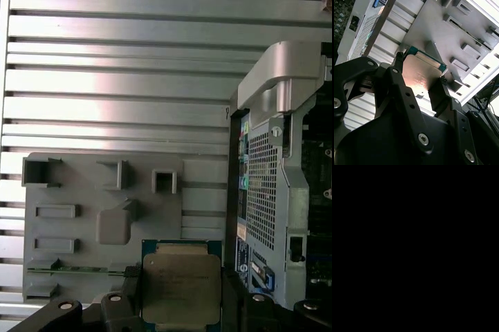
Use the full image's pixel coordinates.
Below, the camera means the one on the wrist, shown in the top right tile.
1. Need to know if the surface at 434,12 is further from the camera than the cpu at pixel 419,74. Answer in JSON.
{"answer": true}
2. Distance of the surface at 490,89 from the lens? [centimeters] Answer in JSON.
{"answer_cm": 140.4}
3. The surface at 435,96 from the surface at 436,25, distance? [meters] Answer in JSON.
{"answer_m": 0.253}
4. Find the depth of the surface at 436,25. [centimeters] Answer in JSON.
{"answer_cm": 33.9}
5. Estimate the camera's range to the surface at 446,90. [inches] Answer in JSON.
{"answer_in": 5.3}
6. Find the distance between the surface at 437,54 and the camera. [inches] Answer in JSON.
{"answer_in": 11.0}
